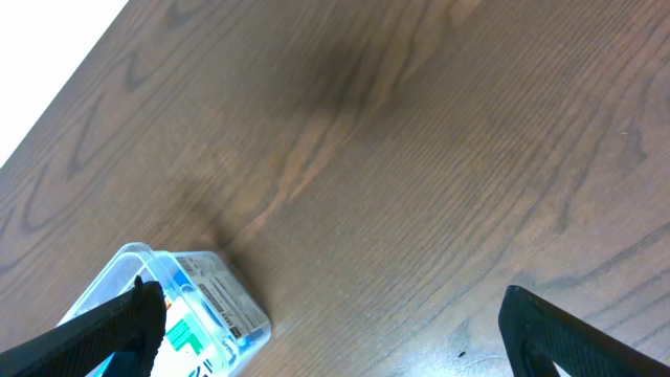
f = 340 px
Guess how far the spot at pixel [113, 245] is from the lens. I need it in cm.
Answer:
39.9 centimeters
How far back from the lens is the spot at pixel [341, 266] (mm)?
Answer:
310 millimeters
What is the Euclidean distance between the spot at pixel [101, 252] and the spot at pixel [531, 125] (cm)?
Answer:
47.5 centimeters
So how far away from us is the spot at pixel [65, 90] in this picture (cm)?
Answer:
45.2 centimeters
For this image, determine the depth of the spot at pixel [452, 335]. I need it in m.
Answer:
0.275 meters
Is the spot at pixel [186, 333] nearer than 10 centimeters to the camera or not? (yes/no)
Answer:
No
